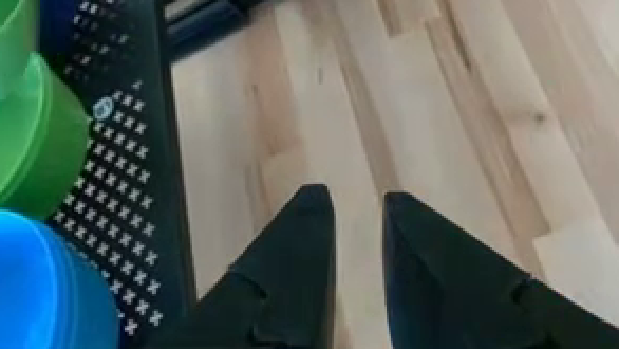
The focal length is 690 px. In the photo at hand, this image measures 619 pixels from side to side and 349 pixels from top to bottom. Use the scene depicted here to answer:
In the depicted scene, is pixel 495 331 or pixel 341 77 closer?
pixel 495 331

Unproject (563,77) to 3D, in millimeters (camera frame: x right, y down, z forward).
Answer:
(168, -65, 452)

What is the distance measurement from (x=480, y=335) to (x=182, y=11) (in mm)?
579

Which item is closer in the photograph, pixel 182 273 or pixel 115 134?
pixel 182 273

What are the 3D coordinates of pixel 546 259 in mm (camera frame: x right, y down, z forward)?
(142, 50, 422)

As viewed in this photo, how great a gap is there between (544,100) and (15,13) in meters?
0.326

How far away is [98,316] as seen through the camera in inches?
13.08

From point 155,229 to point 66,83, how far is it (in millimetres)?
140

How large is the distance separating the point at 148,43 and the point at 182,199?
111 mm

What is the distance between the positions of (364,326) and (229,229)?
0.442 feet

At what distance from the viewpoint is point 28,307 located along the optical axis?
36.5 centimetres

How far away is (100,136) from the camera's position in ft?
1.357

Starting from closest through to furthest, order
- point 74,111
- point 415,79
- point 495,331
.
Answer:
point 495,331, point 74,111, point 415,79

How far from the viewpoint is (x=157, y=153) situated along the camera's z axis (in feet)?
1.268

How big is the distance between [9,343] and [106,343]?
78mm

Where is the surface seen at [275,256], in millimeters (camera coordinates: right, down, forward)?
(-4, 9, 82)

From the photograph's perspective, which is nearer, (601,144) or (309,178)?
(601,144)

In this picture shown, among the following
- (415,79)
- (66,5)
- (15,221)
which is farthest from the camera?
(415,79)

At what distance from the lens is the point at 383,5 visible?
53.6 cm

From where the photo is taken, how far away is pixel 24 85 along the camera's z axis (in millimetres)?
407

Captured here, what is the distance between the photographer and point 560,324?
6.8 cm

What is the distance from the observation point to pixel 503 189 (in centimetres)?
44.7

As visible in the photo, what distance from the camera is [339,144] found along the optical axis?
0.514m
